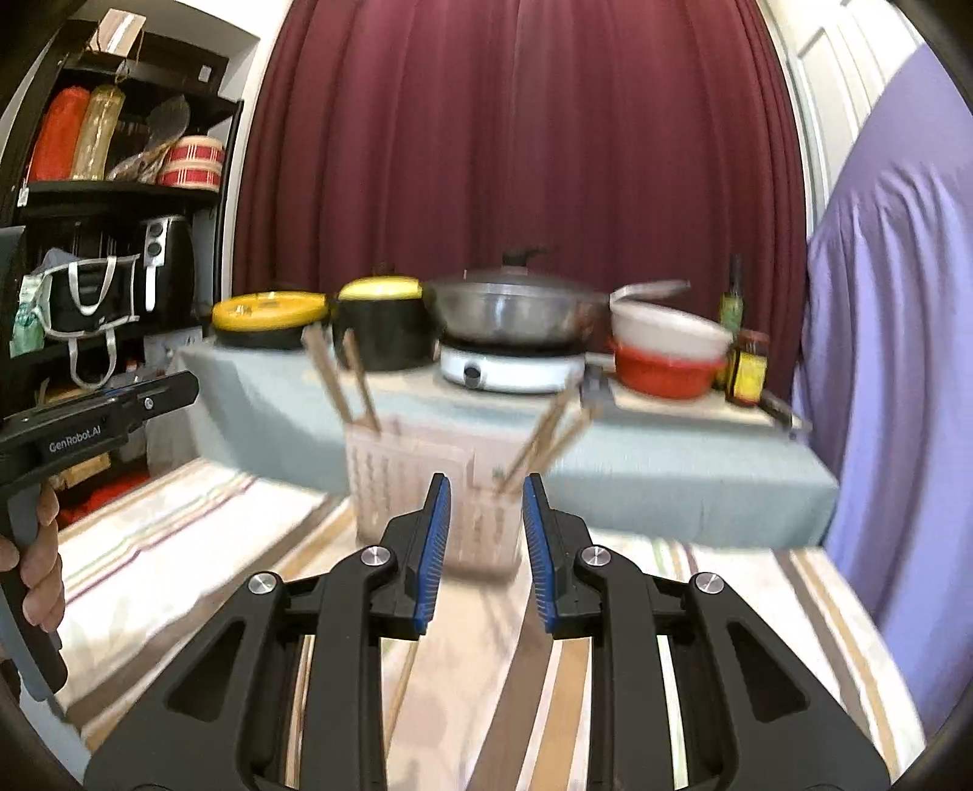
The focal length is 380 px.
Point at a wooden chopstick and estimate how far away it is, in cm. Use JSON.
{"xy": [312, 336], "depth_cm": 30.6}
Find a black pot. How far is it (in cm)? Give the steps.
Location: (390, 319)
Edges: (377, 276), (388, 371)
Span in the image = sqrt((388 - 377)^2 + (371 - 276)^2) = 96 px
True span ≈ 18.0 cm
Distance = focal length * true span / span in the image = 380 * 18.0 / 96 = 71.2 cm
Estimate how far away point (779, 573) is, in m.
0.313
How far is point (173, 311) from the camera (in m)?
0.782
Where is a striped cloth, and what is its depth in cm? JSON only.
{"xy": [484, 701], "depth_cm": 21.0}
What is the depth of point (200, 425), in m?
0.648
